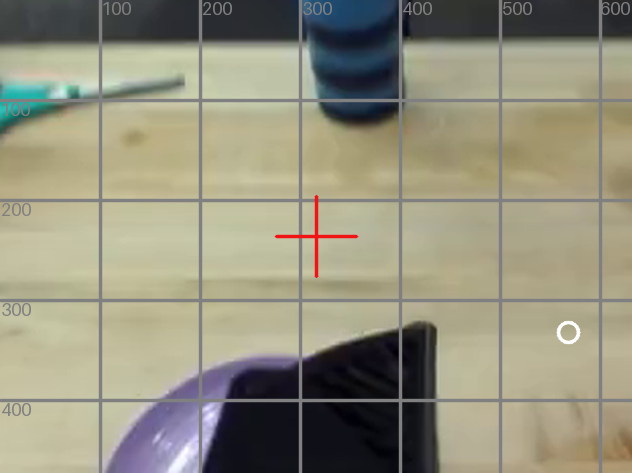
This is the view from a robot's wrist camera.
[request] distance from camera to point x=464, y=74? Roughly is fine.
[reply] About 67 cm.
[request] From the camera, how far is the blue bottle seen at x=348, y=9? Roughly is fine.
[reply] About 57 cm.
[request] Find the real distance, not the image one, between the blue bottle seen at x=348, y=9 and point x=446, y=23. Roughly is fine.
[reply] About 164 cm.
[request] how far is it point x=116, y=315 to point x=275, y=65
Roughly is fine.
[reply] About 29 cm.
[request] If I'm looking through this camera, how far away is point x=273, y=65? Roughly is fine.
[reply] About 72 cm.
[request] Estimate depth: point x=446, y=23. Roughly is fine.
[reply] About 211 cm.
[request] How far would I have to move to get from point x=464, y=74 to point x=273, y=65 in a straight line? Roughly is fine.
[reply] About 18 cm.
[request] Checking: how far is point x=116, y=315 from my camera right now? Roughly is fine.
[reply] About 54 cm.
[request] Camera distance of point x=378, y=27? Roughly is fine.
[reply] About 58 cm.
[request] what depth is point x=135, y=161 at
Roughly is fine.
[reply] About 65 cm.
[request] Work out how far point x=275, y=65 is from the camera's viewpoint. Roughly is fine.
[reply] About 72 cm.
